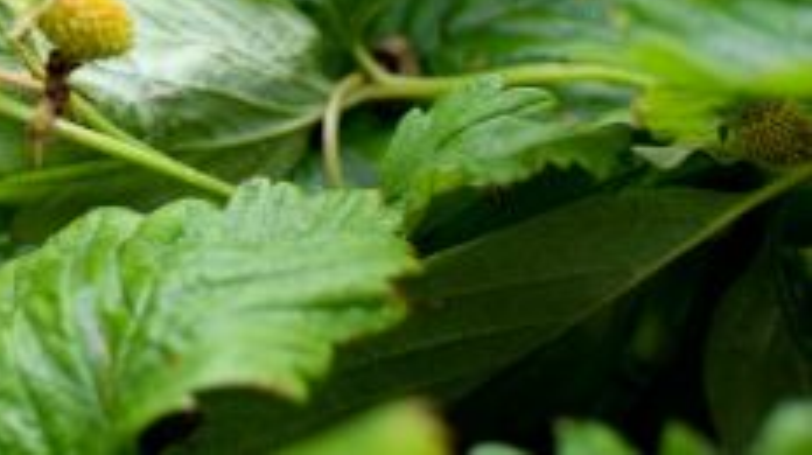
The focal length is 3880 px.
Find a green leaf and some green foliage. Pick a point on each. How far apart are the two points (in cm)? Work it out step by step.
Green leaf: at (491, 309), depth ≈ 34.3 cm
Green foliage: at (131, 327), depth ≈ 32.2 cm
Difference across the image ≈ 3.3 cm
Depth difference = 34.3 - 32.2 = 2.1 cm
Straight-line distance = sqrt(difference across the image^2 + depth difference^2) = sqrt(3.3^2 + 2.1^2) = 3.9 cm
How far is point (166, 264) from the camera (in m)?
0.327
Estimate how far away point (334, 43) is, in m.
0.382
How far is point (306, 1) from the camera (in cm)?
38.3
